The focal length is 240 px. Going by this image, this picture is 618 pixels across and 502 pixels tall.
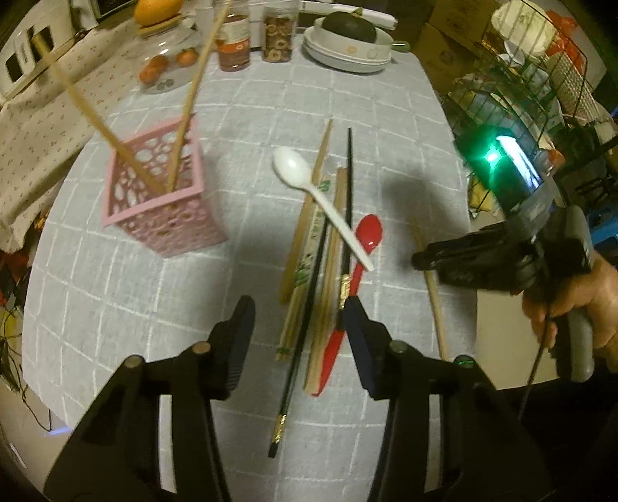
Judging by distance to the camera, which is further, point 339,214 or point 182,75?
point 182,75

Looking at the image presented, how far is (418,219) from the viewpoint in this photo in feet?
0.82

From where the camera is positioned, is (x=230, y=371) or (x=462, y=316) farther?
(x=462, y=316)

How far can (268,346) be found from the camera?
0.19m

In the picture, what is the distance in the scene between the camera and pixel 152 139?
15.0cm

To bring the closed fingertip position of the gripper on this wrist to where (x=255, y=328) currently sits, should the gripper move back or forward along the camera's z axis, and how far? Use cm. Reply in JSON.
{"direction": "forward", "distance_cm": 6.8}

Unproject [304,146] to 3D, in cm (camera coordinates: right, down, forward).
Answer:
(0.7, -11.6, 26.9)

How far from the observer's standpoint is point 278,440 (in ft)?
0.53

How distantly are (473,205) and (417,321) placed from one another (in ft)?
1.47

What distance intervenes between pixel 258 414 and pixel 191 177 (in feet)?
0.75

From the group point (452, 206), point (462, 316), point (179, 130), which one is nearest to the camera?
point (179, 130)

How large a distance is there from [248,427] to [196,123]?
256 millimetres

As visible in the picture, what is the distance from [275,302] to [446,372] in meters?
0.16

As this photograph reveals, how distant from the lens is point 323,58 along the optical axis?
0.32 metres

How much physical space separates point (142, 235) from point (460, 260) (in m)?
0.23

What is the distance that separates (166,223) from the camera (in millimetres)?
153

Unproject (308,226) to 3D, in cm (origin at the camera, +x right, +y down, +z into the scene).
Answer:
(1.0, -1.6, 23.1)

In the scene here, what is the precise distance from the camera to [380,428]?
0.17 metres

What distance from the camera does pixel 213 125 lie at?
0.889 feet

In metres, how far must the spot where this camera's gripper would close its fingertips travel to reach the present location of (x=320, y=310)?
0.08

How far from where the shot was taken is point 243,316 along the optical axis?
10.1 cm

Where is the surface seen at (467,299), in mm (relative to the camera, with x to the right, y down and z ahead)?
(197, 66, 220)

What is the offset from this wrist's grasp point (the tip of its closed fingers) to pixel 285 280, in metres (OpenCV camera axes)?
(-0.012, -0.002, 0.080)

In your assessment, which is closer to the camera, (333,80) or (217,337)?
(217,337)

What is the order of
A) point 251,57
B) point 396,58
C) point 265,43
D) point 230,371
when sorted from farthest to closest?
point 396,58
point 251,57
point 265,43
point 230,371

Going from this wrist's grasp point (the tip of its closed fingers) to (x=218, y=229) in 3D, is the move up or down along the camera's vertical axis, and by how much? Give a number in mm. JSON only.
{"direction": "up", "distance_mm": 47}

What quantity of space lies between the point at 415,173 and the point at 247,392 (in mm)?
314
